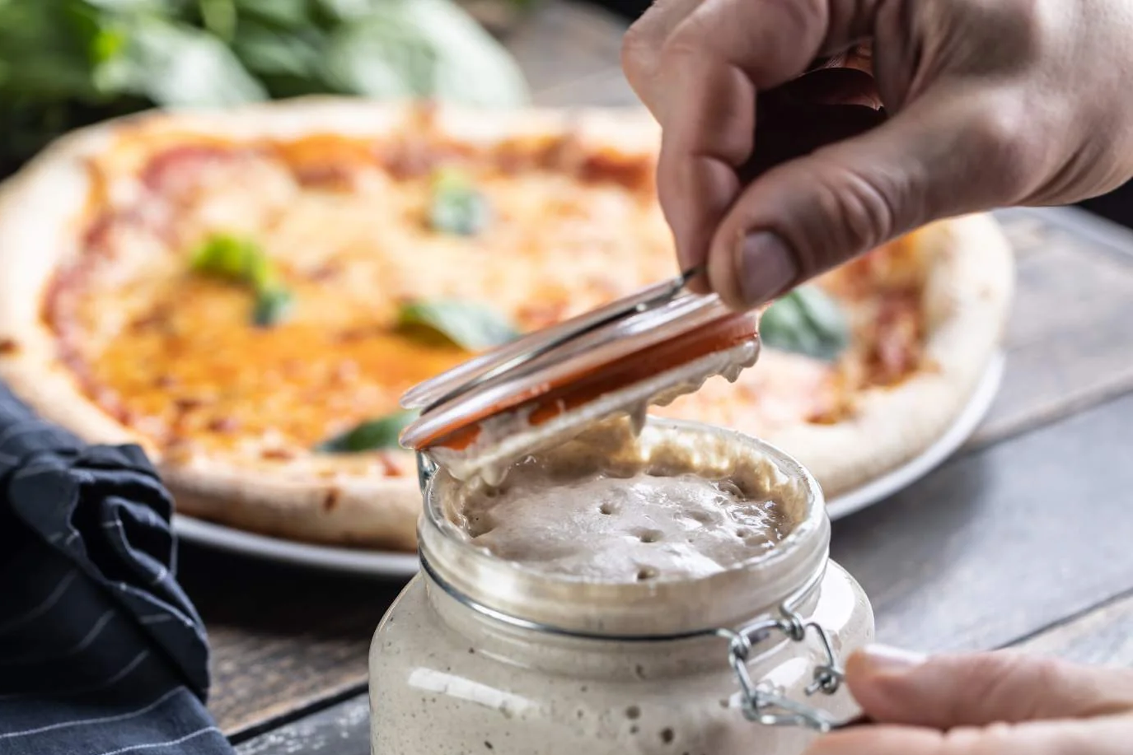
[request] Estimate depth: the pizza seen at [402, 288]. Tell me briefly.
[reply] It's about 0.819 metres away.
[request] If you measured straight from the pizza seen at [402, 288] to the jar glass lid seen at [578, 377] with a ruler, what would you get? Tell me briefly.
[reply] Approximately 0.287 metres.
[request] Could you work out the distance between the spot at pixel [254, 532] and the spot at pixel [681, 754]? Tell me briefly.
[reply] Roughly 0.180 metres in a straight line.
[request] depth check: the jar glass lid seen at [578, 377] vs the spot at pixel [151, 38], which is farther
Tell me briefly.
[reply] It's the spot at pixel [151, 38].
